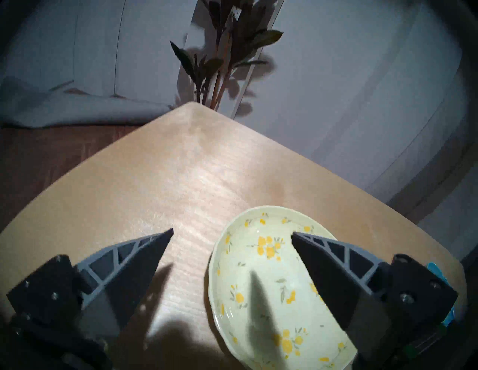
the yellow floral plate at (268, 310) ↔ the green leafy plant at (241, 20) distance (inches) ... 50.8
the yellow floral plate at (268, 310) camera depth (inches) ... 6.5
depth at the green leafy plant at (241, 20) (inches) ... 35.6
